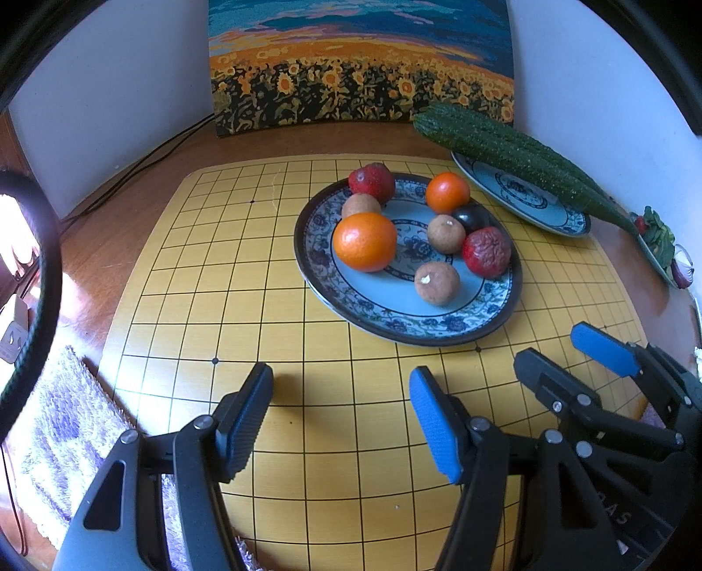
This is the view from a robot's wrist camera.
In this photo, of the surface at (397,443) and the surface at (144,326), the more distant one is the surface at (144,326).
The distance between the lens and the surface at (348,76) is 11 inches.
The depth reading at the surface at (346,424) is 4 inches.
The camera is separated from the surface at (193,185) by 9 inches.
